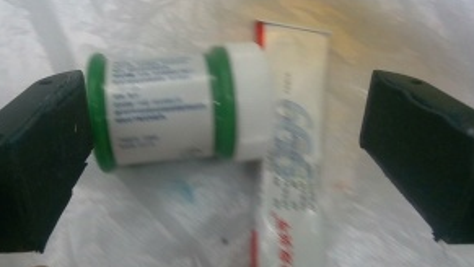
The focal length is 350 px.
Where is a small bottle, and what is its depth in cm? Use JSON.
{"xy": [181, 106], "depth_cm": 10.6}
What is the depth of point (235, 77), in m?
0.107
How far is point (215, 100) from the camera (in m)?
0.107
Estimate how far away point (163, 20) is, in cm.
15.8
